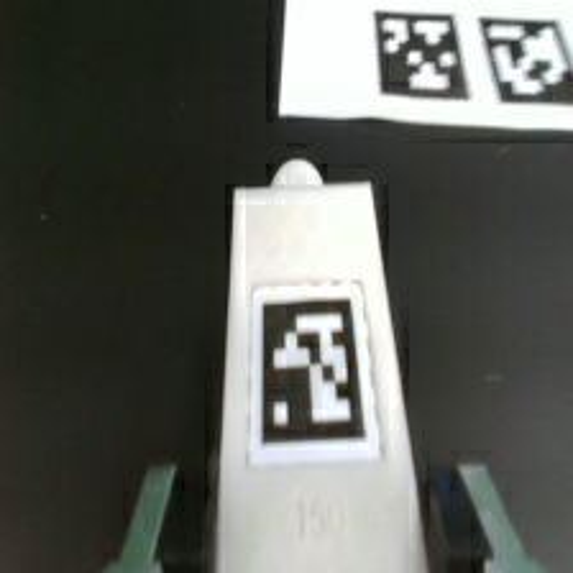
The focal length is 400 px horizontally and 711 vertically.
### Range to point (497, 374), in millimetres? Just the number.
150

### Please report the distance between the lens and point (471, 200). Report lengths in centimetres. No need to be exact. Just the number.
18

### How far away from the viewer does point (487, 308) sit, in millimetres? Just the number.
161

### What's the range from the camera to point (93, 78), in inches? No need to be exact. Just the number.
9

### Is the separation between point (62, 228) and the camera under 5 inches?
No.

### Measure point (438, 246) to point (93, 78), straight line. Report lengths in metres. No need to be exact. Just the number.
0.18

